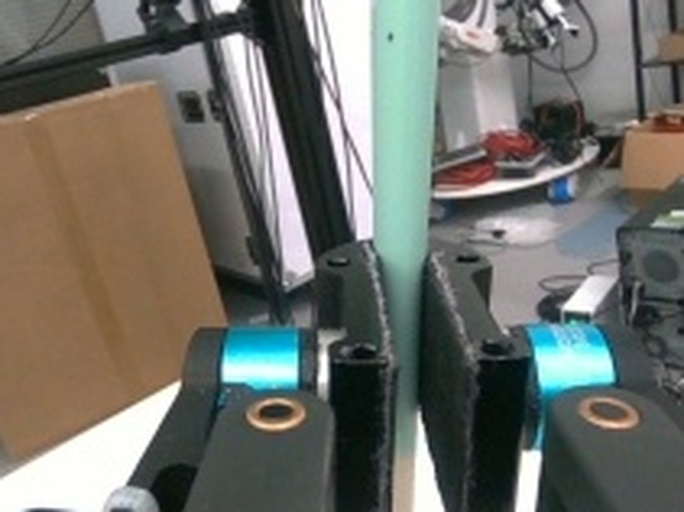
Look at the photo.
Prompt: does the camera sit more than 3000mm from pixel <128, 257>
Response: No.

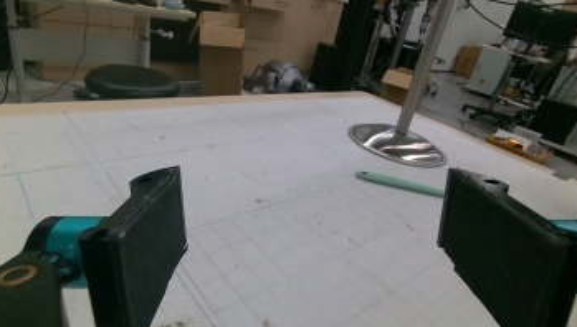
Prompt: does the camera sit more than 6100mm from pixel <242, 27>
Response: No.

